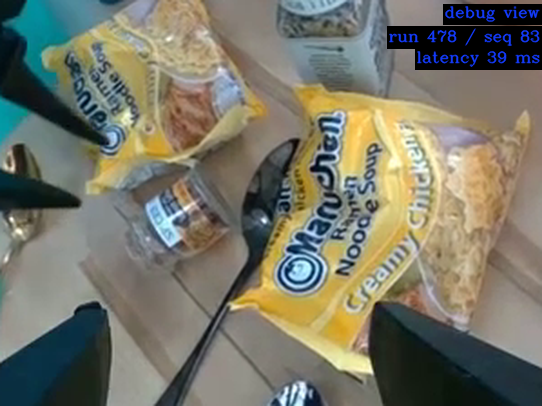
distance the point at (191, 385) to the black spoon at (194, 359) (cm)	1.4
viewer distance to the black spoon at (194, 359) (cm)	32.8
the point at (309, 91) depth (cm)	29.9
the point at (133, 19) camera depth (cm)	37.7
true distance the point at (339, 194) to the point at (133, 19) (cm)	19.2
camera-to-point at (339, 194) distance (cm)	28.0
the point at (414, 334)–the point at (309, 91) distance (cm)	22.0
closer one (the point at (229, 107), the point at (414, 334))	point at (414, 334)
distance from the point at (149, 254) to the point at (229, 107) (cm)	9.3
